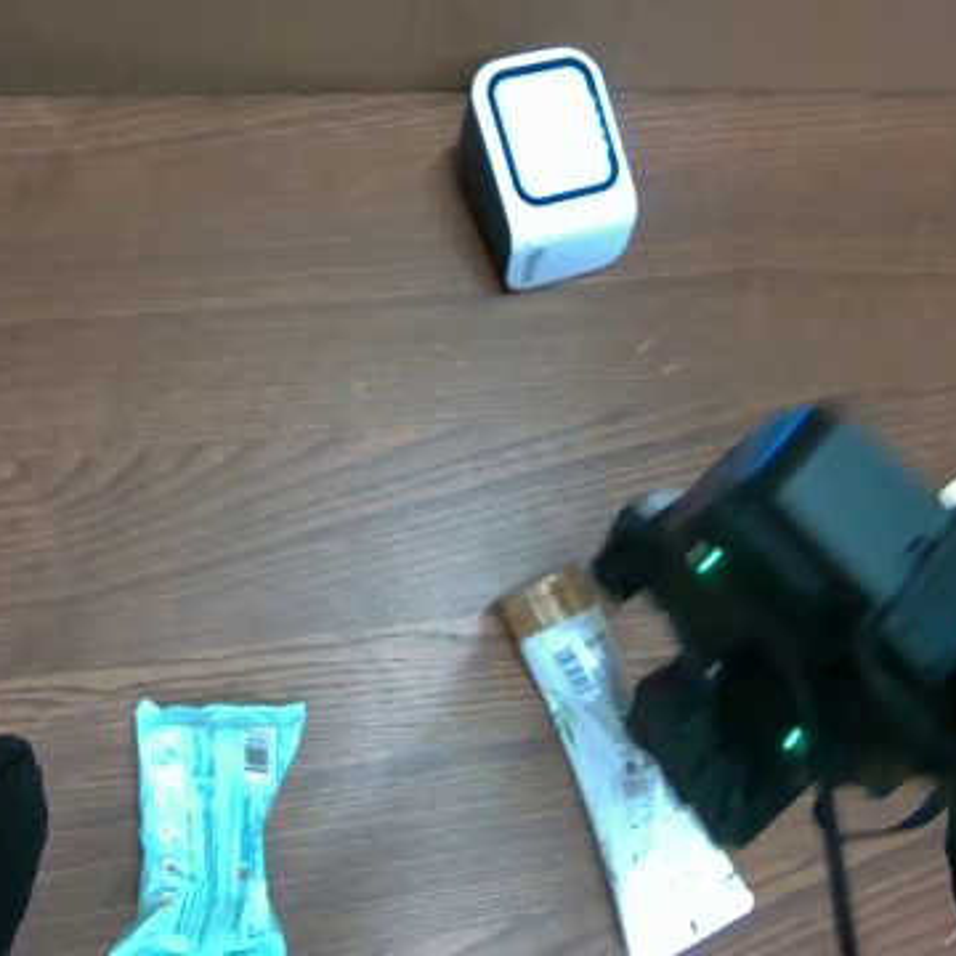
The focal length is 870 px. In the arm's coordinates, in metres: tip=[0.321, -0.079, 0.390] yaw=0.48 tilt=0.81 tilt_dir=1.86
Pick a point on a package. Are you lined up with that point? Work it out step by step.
Package: pixel (216, 752)
Going straight down, the gripper lands at: (333, 781)
Offset right in the picture ≈ -0.061 m
Offset up in the picture ≈ 0.014 m
Picture right, in the arm's axes = (cos(yaw), sin(yaw)) = (cos(0.48), sin(0.48)) = (0.887, 0.462)
Picture up, in the arm's axes = (-sin(yaw), cos(yaw)) = (-0.462, 0.887)
Move = offset right × picture right + offset up × picture up = -0.061 × (0.887, 0.462) + 0.014 × (-0.462, 0.887) = (-0.061, -0.016) m
Target = tip + move = (0.321, -0.079) + (-0.061, -0.016) = (0.260, -0.095) m
Length of the move = √((-0.061)² + (-0.016)²) = 0.063 m
Lined up (within 0.02 m)? 0.063 ≥ 0.02, so no
